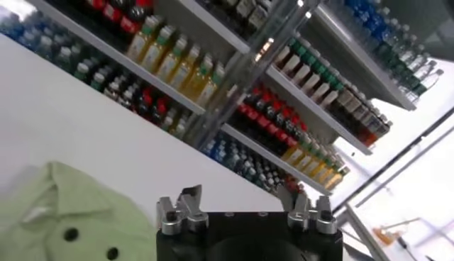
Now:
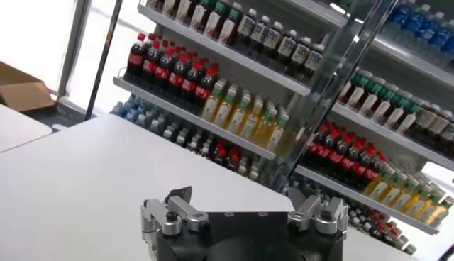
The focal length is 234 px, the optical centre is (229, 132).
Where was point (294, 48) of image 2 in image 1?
out of view
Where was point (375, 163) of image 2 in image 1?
[296, 132]
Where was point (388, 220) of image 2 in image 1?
[298, 183]
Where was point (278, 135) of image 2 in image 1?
[210, 90]
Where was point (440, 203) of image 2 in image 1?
[338, 172]
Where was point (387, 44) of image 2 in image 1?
[329, 17]
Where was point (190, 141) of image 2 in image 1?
[111, 81]
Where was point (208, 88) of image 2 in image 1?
[138, 22]
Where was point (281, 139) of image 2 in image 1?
[213, 95]
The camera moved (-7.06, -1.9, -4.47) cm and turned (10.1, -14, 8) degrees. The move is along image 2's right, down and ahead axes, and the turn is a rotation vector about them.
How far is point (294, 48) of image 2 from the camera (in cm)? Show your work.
In image 1: out of view, so can't triangulate
Depth by eye ≈ 100.6 cm
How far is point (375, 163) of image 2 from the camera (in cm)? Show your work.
In image 1: (296, 132)
Lens distortion: small
Without the rotation = (296, 132) rotated by (-10.1, 14, -8) degrees = (368, 161)
Parallax in x = 368 − 375 = -7 px, too small to triangulate
Depth by eye ≈ 116.2 cm
